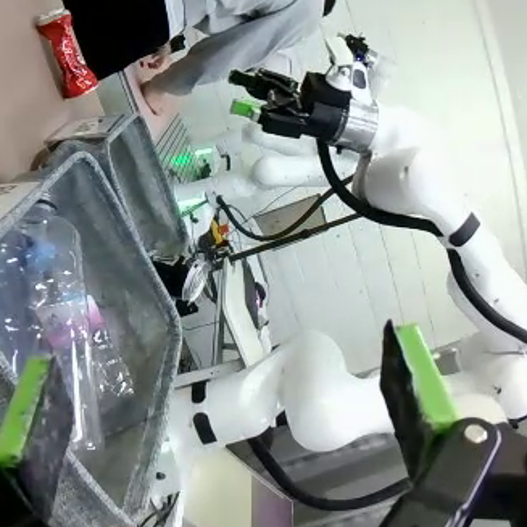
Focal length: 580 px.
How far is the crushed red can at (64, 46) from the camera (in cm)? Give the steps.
True span: about 12.3 cm
Opposite edges: (51, 13), (83, 94)
Span in the image = sqrt((83 - 51)^2 + (94 - 13)^2) = 87 px
Depth = focal length * true span / span in the image = 580 * 12.3 / 87 = 82.0 cm
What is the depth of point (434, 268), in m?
3.539
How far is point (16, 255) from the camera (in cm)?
52.9
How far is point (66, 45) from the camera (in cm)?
78.7
